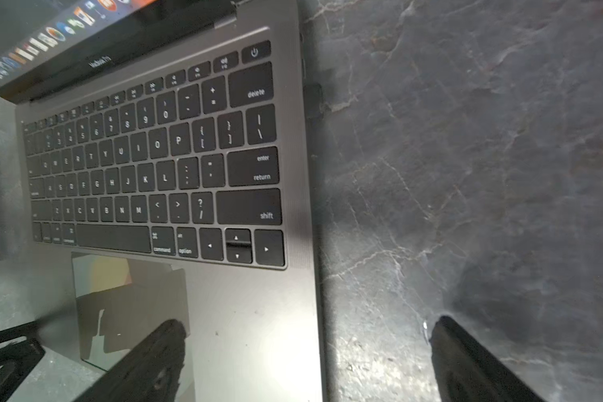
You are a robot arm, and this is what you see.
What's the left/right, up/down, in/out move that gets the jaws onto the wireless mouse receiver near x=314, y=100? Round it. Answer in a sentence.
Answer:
In gripper coordinates, the offset from the fingertips to the wireless mouse receiver near x=314, y=100 is 0.00 m right, 0.07 m up and 0.07 m forward.
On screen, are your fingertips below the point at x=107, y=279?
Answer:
Yes.
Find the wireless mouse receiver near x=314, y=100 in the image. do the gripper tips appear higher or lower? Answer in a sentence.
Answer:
The gripper tips are lower in the image.
